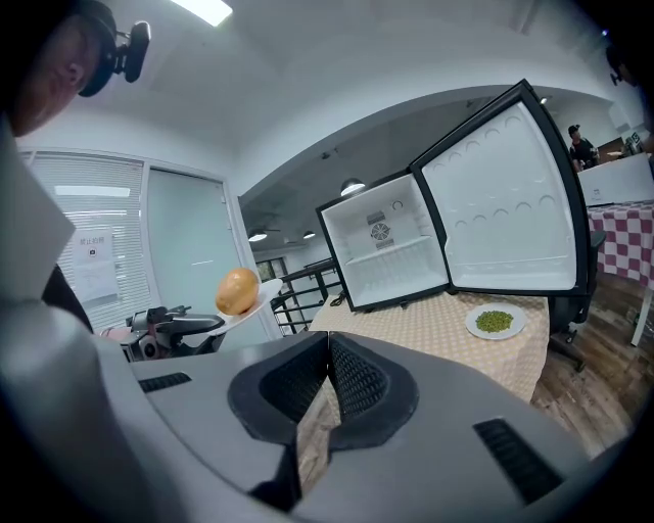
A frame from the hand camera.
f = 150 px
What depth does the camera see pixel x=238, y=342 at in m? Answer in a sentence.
The depth is 1.35 meters.
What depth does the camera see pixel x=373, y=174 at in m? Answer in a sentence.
The depth is 3.25 meters.
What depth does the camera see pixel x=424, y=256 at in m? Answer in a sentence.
The depth is 0.68 meters.
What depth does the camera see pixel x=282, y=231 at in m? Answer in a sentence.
The depth is 4.29 meters.
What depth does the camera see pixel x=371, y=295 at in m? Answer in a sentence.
The depth is 0.65 meters.
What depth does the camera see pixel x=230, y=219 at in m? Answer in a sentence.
The depth is 1.64 meters.
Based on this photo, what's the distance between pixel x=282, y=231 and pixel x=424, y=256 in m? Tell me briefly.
About 4.09 meters apart.
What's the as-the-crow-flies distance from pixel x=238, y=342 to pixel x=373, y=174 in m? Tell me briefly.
Estimated: 3.92 meters.
